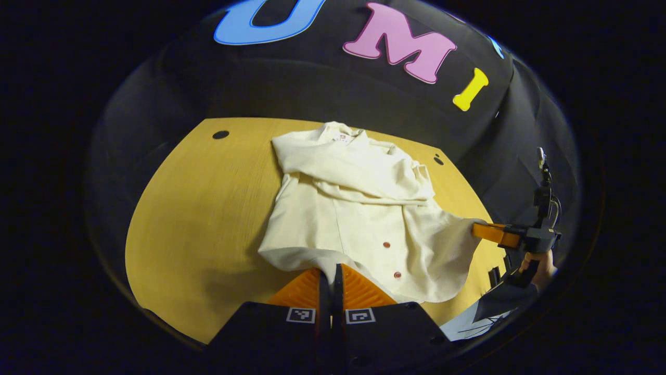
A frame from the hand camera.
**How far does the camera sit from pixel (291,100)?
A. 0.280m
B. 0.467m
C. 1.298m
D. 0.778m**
B

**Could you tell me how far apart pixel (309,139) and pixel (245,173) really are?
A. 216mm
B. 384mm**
A

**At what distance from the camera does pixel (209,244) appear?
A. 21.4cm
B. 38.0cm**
A

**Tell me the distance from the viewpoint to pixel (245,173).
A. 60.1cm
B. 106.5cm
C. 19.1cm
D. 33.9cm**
D

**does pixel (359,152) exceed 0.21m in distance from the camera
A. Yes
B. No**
A

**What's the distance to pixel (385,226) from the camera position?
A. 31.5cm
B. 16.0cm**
A

